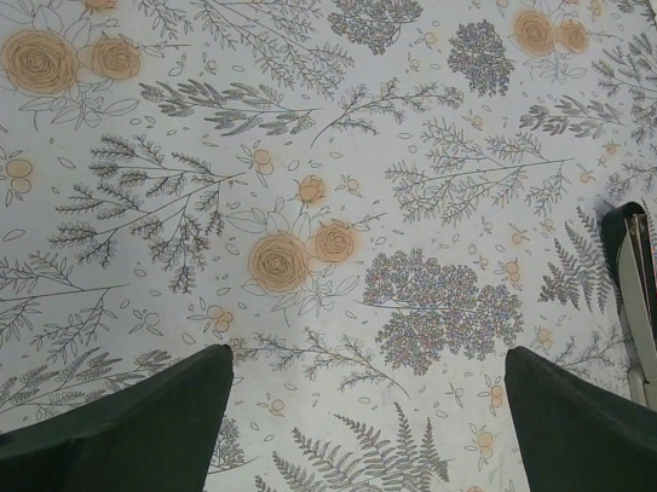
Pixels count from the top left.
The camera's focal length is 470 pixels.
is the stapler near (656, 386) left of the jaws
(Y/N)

N

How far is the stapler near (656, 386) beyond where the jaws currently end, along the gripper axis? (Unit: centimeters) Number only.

10.4

